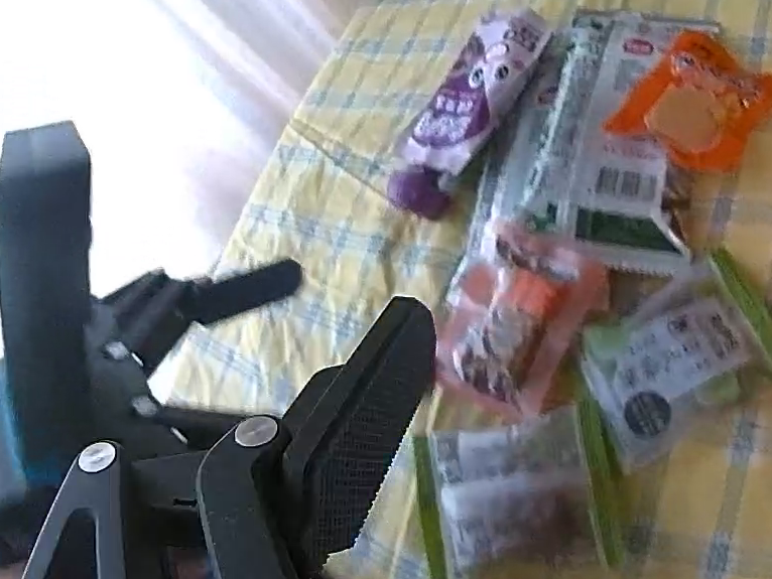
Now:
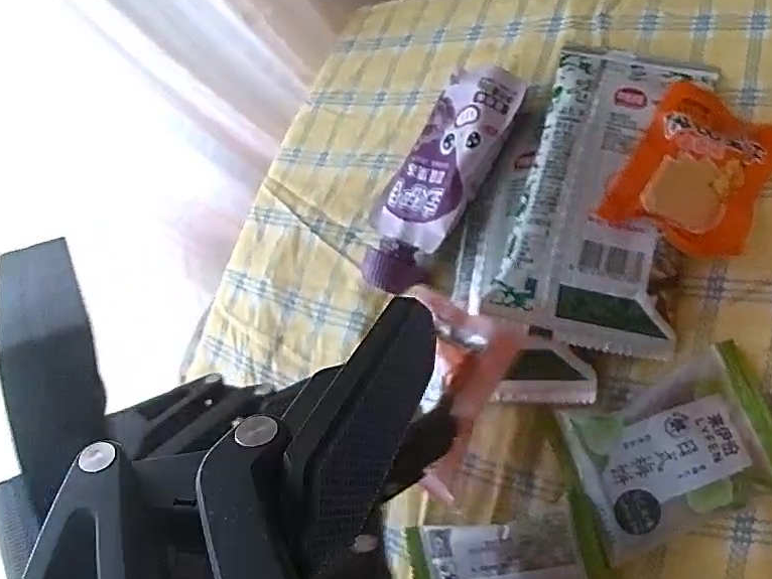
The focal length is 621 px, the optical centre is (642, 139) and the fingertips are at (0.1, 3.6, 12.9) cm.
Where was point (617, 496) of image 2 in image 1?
[627, 400]
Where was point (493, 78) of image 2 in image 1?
[523, 18]
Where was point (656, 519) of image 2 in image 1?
[666, 419]
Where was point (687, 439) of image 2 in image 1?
[690, 338]
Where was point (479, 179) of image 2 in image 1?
[505, 108]
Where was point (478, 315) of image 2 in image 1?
[499, 237]
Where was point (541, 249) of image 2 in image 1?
[560, 176]
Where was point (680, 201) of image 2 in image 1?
[680, 123]
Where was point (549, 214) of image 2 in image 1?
[567, 147]
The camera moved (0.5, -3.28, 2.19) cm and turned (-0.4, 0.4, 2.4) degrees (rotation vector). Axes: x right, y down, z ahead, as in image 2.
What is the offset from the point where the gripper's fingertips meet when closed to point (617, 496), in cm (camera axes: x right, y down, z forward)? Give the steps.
In image 1: (627, 400)
Lens distortion: too large to triangulate
Depth: about 19.5 cm
Right of the camera: about -0.9 cm
Down from the camera: about 12.8 cm
Offset = (right, down, depth) - fingertips = (-0.9, 12.8, 19.5) - (0.1, 3.6, 12.9) = (-1.0, 9.2, 6.6) cm
Between the fingers? no
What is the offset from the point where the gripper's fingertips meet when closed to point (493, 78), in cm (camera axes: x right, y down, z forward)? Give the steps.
In image 1: (523, 18)
Lens distortion: small
Corrected for the turn = (523, 18) rotated by (0.4, -0.4, -2.4) degrees = (513, 19)
Shift in y = 19 - 78 = -59 px
Pixels from centre = 19 - 139 = -120 px
Depth = (focal length * move down - pixels from centre * move ahead) / shift = (621 * (-3.28) - (-120) * 2.19) / (-59) = (-2036.88 - (-262.8)) / (-59) = -1774.08 / (-59) = 30.1 cm
Right of the camera: about -7.4 cm
Down from the camera: about -3.1 cm
Offset = (right, down, depth) - fingertips = (-7.4, -3.1, 30.1) - (0.1, 3.6, 12.9) = (-7.5, -6.7, 17.2) cm
Between the fingers? no
